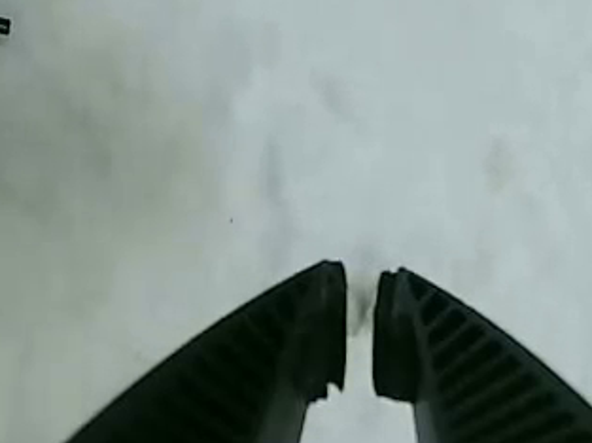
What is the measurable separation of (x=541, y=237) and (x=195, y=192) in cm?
8.6

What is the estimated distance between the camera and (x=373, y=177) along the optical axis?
0.212 meters

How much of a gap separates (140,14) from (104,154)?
0.118 ft

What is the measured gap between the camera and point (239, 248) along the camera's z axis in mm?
214

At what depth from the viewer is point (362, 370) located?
0.212 meters

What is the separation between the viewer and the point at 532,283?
21.0cm

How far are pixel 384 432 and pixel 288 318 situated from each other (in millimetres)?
98

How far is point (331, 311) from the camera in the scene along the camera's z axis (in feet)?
0.426

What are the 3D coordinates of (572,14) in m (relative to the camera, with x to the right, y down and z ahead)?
(0.069, -0.052, 0.209)

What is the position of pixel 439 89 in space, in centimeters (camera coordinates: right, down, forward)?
(3.6, -3.3, 21.1)

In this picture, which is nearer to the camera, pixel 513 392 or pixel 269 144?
pixel 513 392

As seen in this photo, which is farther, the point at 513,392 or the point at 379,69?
the point at 379,69

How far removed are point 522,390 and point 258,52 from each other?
0.429ft

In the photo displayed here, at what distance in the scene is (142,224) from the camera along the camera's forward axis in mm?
215

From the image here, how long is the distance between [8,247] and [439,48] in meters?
0.116

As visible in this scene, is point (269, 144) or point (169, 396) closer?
point (169, 396)

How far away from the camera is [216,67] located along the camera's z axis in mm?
214

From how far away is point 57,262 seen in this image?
217mm

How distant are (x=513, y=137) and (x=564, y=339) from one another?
5.2 centimetres

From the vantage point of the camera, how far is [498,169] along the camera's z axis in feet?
0.690

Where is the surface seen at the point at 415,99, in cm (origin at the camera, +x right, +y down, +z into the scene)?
(3.0, -3.0, 21.1)
